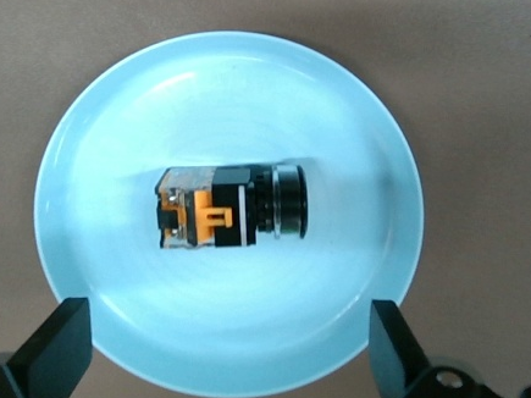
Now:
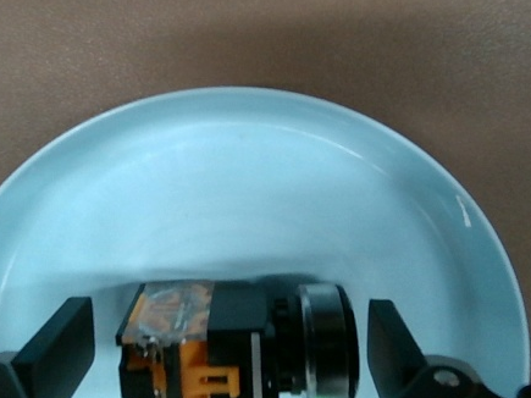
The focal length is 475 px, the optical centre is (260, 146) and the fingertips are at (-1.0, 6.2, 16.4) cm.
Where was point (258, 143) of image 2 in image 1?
[245, 71]
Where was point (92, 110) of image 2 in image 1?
[133, 49]
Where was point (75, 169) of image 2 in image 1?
[123, 89]
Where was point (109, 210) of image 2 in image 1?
[145, 118]
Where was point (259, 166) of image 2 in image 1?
[246, 87]
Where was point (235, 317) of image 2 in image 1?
[229, 178]
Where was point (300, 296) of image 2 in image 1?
[272, 171]
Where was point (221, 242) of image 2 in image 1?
[221, 140]
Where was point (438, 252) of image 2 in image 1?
[369, 149]
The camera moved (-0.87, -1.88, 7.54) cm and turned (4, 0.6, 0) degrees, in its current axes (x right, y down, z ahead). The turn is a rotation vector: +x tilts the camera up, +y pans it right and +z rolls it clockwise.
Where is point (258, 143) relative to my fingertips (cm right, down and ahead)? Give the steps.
Match in image 1: (245, 71)
Lens distortion: small
Corrected for the turn = (245, 71) rotated by (-4, -0.6, 0) degrees = (240, 105)
Shift in y = 105 - 143 = -38 px
Pixels from centre = 105 - 146 = -41 px
Depth = (focal length · move down - pixels from centre · move ahead) / shift = (475 · (-1.88) - (-41) · 7.54) / (-38) = (-893 - (-309.14)) / (-38) = -583.86 / (-38) = 15.4 cm
Right of the camera = (x - centre x) · depth / focal length = (258 - 260) · 15.4 / 475 = -0.1 cm
Down from the camera = (y - centre y) · depth / focal length = (143 - 146) · 15.4 / 475 = -0.1 cm
From the fingertips = (right, down, depth) - fingertips = (-0.1, -0.1, 15.4) - (-1.0, 6.2, 16.4) = (0.9, -6.3, -1.0) cm
Between the fingers? no
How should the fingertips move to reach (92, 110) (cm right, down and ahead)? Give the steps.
Match in image 1: (133, 49)
Lens distortion: small
Corrected for the turn = (133, 49) rotated by (-4, -0.6, 0) degrees = (129, 83)
Shift in x = 129 - 92 = 37 px
Pixels from centre = 129 - 260 = -131 px
Depth = (focal length · move right - pixels from centre · move ahead) / shift = (475 · (-0.87) - (-131) · 7.54) / 37 = (-413.25 - (-987.74)) / 37 = 574.49 / 37 = 15.5 cm
Right of the camera = (x - centre x) · depth / focal length = (92 - 260) · 15.5 / 475 = -5.5 cm
Down from the camera = (y - centre y) · depth / focal length = (110 - 146) · 15.5 / 475 = -1.2 cm
From the fingertips = (right, down, depth) - fingertips = (-5.5, -1.2, 15.5) - (-1.0, 6.2, 16.4) = (-4.5, -7.4, -0.9) cm
Between the fingers? no
